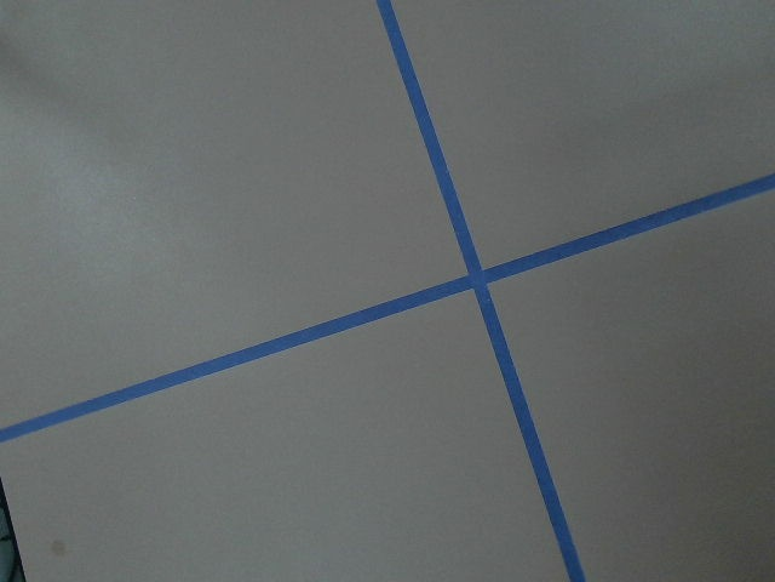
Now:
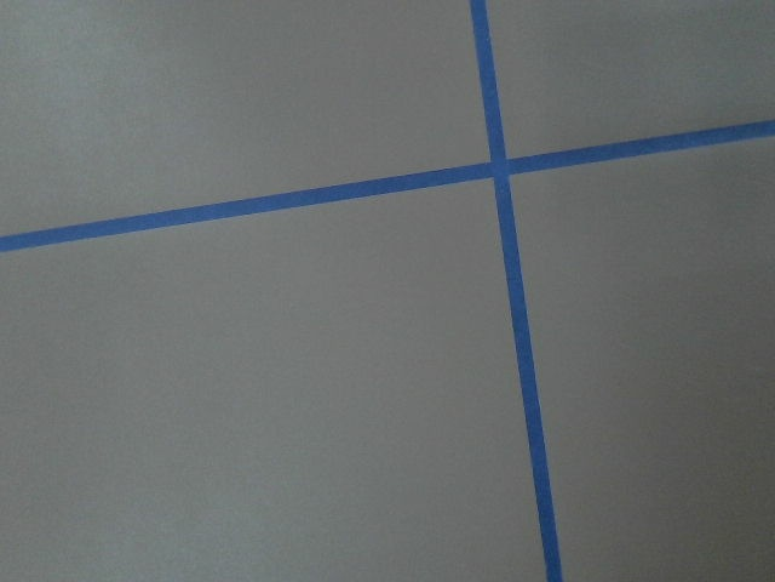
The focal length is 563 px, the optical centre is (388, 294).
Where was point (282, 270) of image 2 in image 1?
[303, 400]
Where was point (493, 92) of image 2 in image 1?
[460, 214]
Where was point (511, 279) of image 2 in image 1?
[506, 376]
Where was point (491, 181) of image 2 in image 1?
[471, 291]
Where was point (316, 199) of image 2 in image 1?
[322, 332]
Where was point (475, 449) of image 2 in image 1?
[502, 539]
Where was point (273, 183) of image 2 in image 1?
[283, 325]
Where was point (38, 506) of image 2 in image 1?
out of view
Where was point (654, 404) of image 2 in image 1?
[662, 472]
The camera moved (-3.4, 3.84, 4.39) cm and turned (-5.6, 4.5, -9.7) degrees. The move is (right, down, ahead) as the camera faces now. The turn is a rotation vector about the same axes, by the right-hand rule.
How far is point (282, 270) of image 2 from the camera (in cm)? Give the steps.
Same point in image 1: (303, 400)
Lens distortion: small
With the camera's turn undone = (303, 400) rotated by (5.6, -4.5, 9.7) degrees = (246, 326)
Shift in y = 326 - 270 = 56 px
Pixels from centre = 326 - 294 = 32 px
Depth = (focal length · move down - pixels from centre · move ahead) / shift = (563 · 3.84 - 32 · 4.39) / 56 = (2161.92 - 140.48) / 56 = 2021.44 / 56 = 36.1 cm
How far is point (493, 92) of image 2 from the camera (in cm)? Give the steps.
Same point in image 1: (460, 214)
Lens distortion: small
With the camera's turn undone = (460, 214) rotated by (5.6, -4.5, 9.7) degrees = (434, 168)
Shift in y = 168 - 92 = 76 px
Pixels from centre = 168 - 294 = -126 px
Depth = (focal length · move down - pixels from centre · move ahead) / shift = (563 · 3.84 - (-126) · 4.39) / 76 = (2161.92 - (-553.14)) / 76 = 2715.06 / 76 = 35.7 cm
